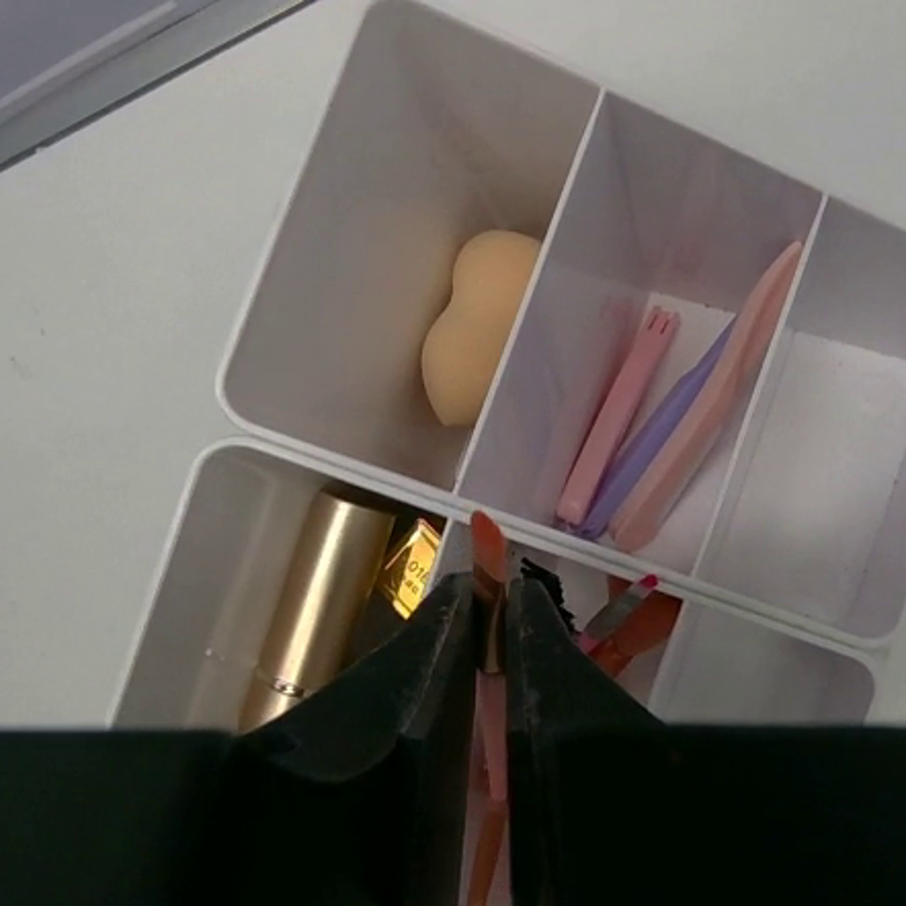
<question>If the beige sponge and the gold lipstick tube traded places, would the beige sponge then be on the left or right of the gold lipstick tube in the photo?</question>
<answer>left</answer>
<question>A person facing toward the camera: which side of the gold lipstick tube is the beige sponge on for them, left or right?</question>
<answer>left</answer>
